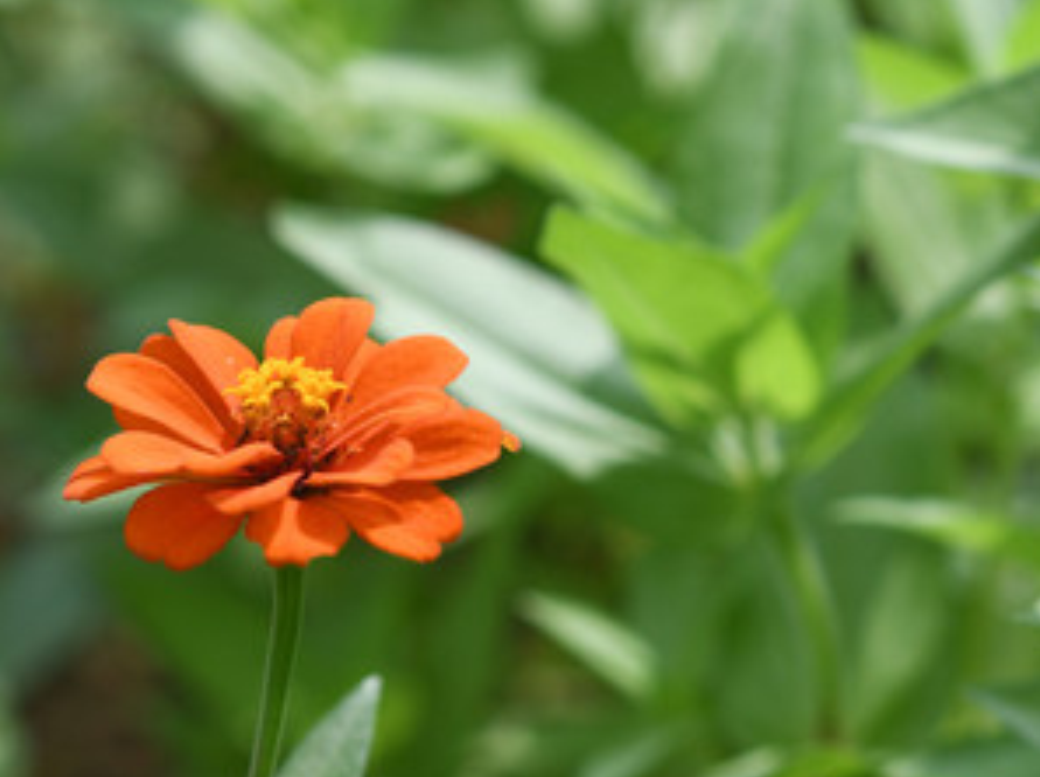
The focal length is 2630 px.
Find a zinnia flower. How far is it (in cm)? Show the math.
Pixel: (288, 439)
Edges: (71, 474), (509, 435)
Apparent size = sqrt((509 - 71)^2 + (474 - 435)^2) = 440 px
Real size: about 5.0 cm
Distance from the camera = focal length * real size / apparent size = 2630 * 5.0 / 440 = 29.9 cm
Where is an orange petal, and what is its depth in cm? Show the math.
Pixel: (183, 456)
Edges: (103, 453), (278, 460)
Apparent size = sqrt((278 - 103)^2 + (460 - 453)^2) = 175 px
Real size: about 1.9 cm
Distance from the camera = focal length * real size / apparent size = 2630 * 1.9 / 175 = 28.6 cm
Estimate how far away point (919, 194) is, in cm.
47.4
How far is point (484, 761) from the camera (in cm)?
52.6
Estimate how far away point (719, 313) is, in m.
0.38
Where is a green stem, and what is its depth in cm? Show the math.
Pixel: (814, 610)
Edges: (786, 488), (842, 729)
Apparent size = sqrt((842 - 786)^2 + (729 - 488)^2) = 247 px
Real size: about 4.0 cm
Distance from the camera = focal length * real size / apparent size = 2630 * 4.0 / 247 = 42.6 cm
